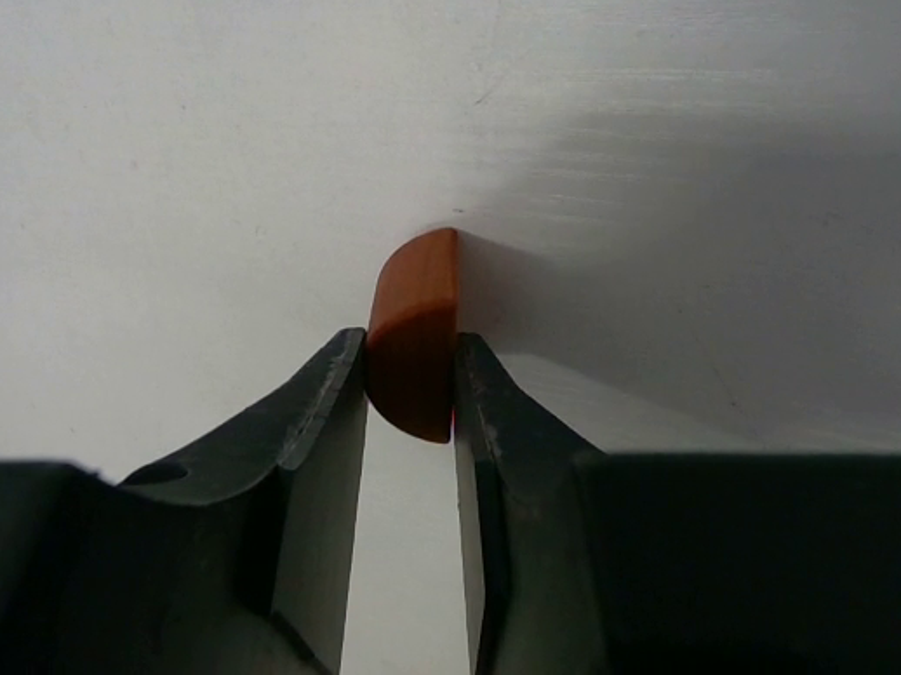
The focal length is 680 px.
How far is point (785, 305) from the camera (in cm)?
12.0
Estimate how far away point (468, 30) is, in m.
0.126
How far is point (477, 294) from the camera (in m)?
0.152
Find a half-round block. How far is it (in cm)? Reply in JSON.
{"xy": [414, 336], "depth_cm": 13.3}
